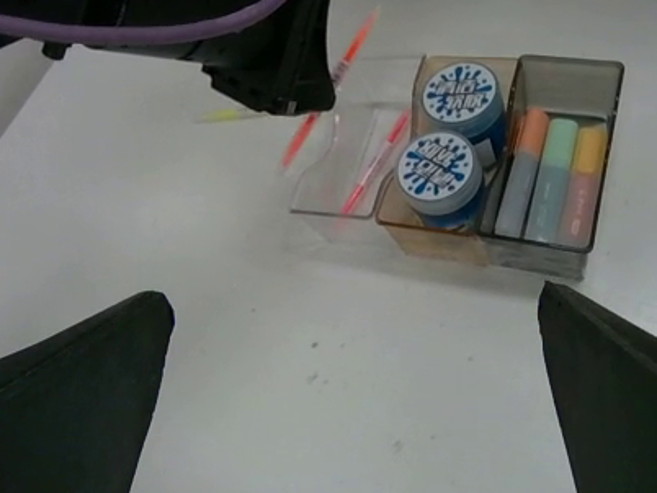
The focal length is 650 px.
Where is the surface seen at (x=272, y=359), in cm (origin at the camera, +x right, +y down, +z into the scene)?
(-4.6, 9.3, 54.4)

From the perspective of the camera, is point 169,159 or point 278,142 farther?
point 169,159

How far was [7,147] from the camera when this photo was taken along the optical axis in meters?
0.814

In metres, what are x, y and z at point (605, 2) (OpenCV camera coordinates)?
(0.255, -0.225, 0.567)

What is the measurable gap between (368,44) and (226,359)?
1.121 feet

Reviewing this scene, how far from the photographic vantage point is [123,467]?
4.97 inches

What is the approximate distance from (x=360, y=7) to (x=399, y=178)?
288 millimetres

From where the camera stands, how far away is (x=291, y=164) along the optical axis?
0.625 metres

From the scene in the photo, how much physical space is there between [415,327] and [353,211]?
12.4 cm

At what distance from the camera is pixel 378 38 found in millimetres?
654

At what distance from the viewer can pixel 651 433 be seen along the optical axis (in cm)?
8.8

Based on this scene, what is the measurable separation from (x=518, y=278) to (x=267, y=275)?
22.0 cm

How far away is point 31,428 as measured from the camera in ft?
0.310

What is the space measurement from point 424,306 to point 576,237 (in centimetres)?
12.8

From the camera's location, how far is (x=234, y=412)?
537 millimetres

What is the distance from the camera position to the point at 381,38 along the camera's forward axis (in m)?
0.653

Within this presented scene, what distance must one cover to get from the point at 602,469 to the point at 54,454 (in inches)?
3.48

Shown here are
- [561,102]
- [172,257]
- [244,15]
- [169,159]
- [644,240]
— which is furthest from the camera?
[169,159]

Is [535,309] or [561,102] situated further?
[561,102]

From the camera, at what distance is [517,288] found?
48.8 cm

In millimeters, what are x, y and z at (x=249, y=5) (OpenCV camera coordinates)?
(-39, -121, 321)

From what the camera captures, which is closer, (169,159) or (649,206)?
(649,206)

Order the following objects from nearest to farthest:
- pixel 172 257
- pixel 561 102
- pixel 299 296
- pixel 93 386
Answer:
pixel 93 386 < pixel 561 102 < pixel 299 296 < pixel 172 257
